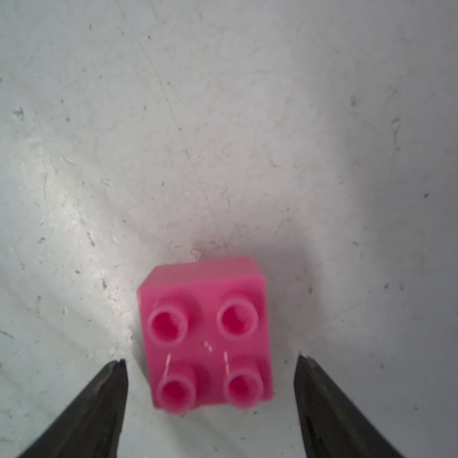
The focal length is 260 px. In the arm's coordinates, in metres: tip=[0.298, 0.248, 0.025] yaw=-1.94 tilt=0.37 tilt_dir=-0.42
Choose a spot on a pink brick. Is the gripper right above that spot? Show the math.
Pink brick: pixel (205, 337)
Going straight down, the gripper lands at: (209, 358)
Offset right in the picture ~ -0.002 m
Offset up in the picture ~ 0.023 m
Picture right, in the arm's axes = (cos(yaw), sin(yaw)) = (cos(-1.94), sin(-1.94)) = (-0.361, -0.933)
Picture up, in the arm's axes = (-sin(yaw), cos(yaw)) = (0.933, -0.361)
Move = offset right * picture right + offset up * picture up = -0.002 * (-0.361, -0.933) + 0.023 * (0.933, -0.361) = (0.022, -0.006) m
Goal = tip + move = (0.298, 0.248) + (0.022, -0.006) = (0.320, 0.242) m
Length of the move = sqrt(0.022**2 + (-0.006)**2) = 0.023 m
Lined up (within 0.02 m)? 0.023 >= 0.02, so no
